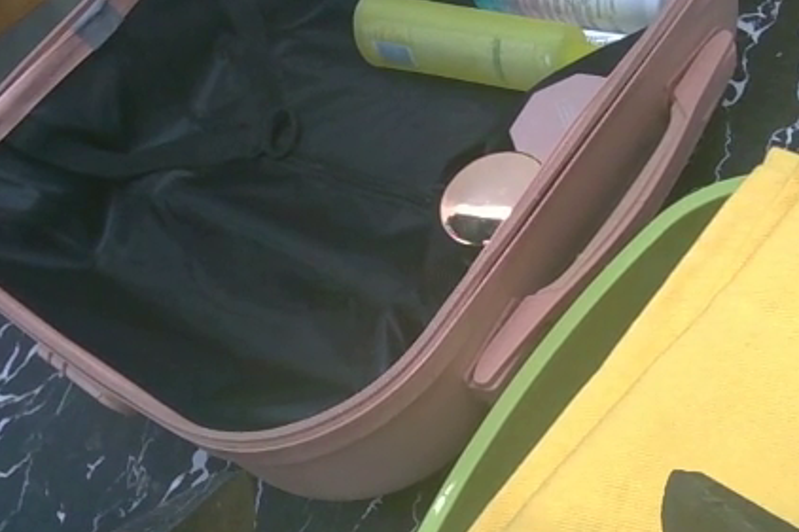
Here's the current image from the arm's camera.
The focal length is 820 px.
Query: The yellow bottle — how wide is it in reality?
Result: 41 mm
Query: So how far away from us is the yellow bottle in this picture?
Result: 505 mm
